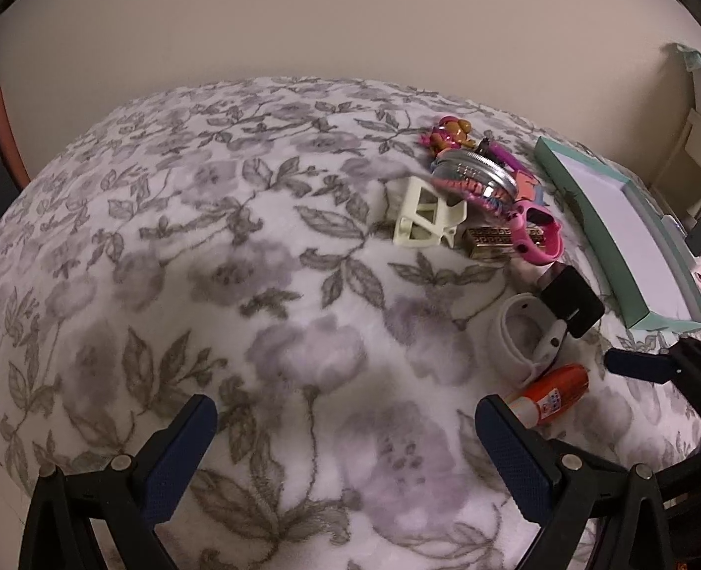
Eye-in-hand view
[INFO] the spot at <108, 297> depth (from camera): 18 centimetres
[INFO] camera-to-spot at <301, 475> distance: 13 centimetres
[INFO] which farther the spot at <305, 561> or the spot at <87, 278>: The spot at <87, 278>
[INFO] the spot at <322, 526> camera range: 11 centimetres
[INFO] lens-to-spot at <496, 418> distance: 9 centimetres
